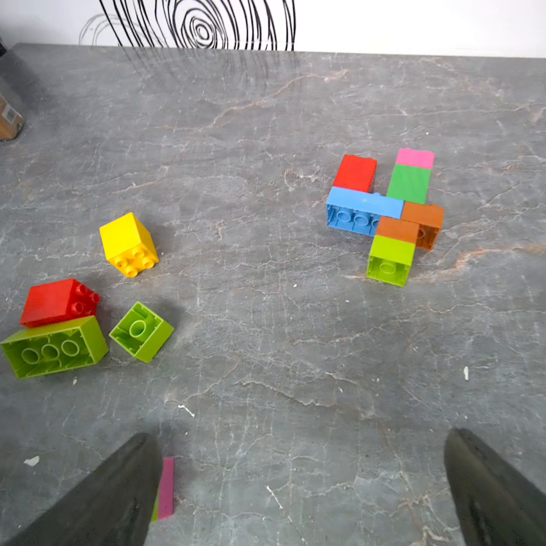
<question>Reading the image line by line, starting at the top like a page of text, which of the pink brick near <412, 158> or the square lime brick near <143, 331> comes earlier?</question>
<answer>the pink brick</answer>
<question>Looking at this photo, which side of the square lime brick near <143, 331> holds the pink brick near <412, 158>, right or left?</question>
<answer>right</answer>
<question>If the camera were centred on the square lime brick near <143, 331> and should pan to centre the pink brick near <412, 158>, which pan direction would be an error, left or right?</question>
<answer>left</answer>
